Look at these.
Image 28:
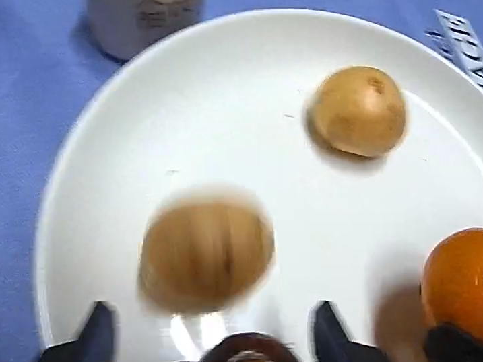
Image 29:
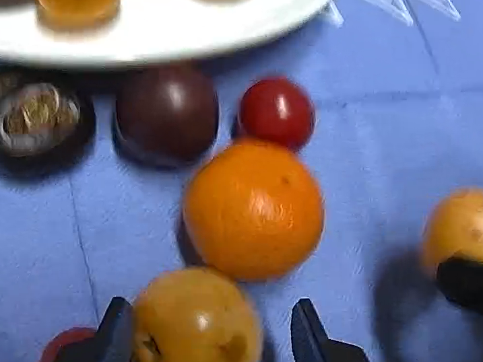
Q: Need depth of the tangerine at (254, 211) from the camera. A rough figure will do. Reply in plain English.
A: Depth: 124mm.
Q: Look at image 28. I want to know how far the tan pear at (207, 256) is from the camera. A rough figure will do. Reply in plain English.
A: 131mm.
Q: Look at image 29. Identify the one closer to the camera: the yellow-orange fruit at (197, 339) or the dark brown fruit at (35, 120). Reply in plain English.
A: The yellow-orange fruit is closer to the camera.
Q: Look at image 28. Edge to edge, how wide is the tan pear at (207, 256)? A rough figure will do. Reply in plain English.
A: Maybe 48mm.
